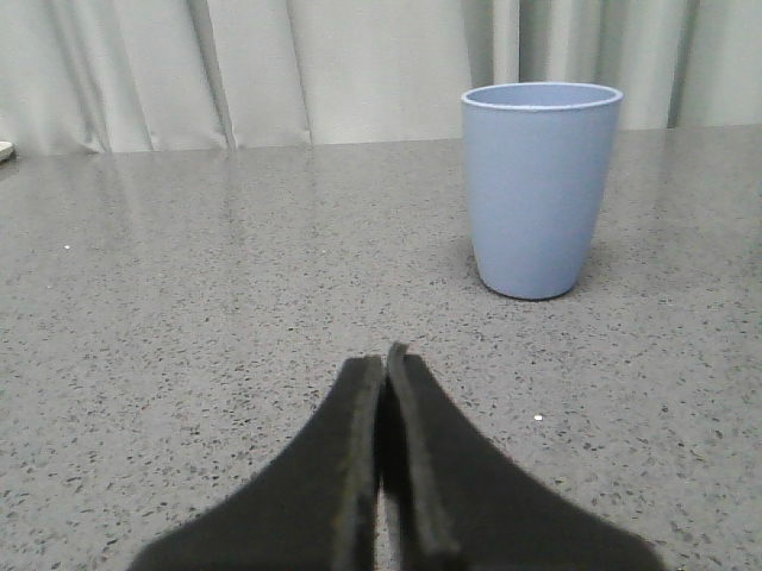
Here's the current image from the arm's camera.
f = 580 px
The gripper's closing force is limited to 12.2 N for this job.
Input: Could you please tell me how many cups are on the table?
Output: One cup
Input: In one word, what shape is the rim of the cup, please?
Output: Round
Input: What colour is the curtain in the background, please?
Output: The curtain is white.
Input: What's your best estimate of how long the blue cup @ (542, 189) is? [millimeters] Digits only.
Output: 121
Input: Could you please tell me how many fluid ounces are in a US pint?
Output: There are 16 US fluid ounces in a US pint.
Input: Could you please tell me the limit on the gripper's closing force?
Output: 12.2 N
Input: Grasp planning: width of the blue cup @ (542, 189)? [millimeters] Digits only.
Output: 67
